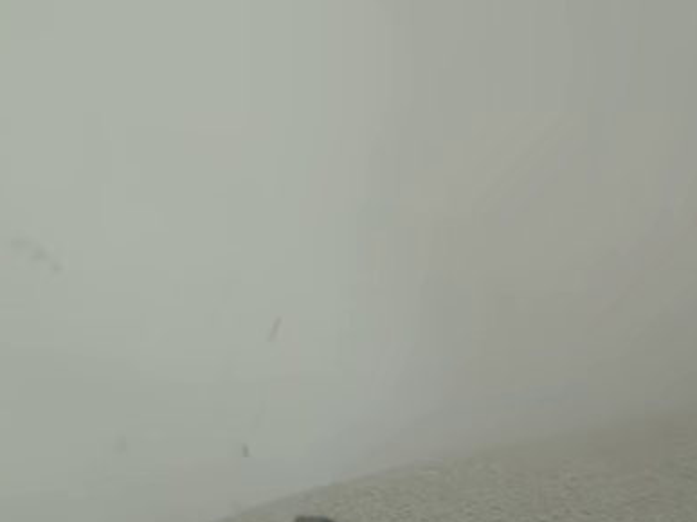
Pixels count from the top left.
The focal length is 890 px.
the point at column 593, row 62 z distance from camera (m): 0.699
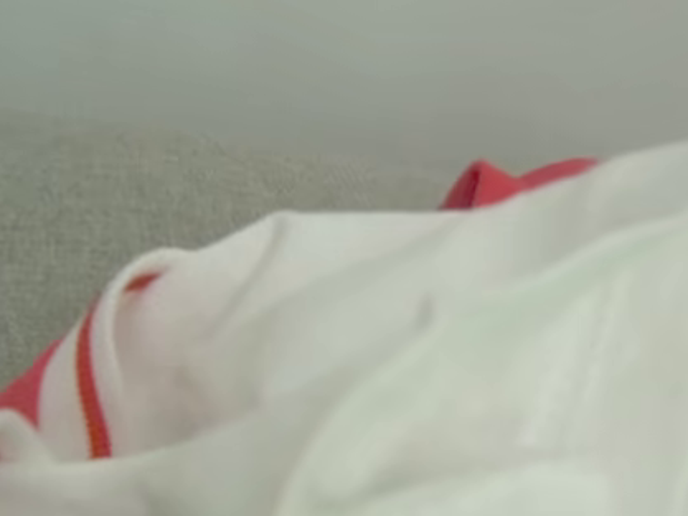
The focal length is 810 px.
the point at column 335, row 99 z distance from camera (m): 0.485
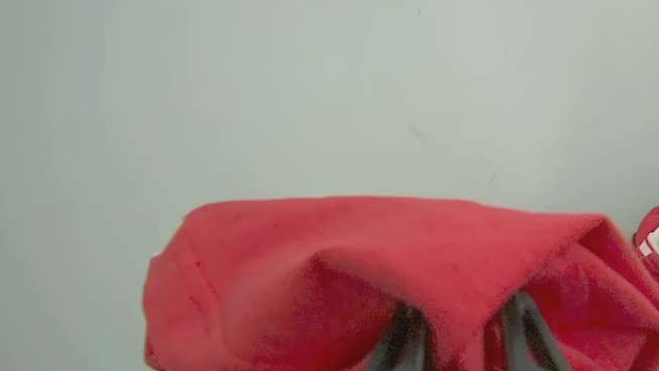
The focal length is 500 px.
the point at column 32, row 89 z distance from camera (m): 0.562
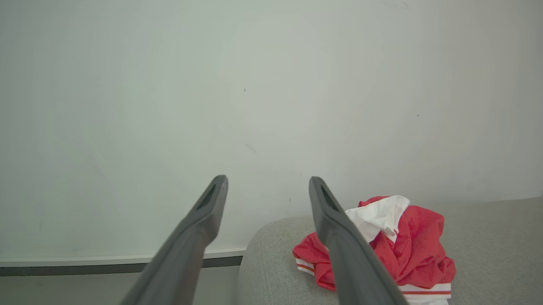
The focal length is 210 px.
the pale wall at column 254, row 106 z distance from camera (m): 0.563
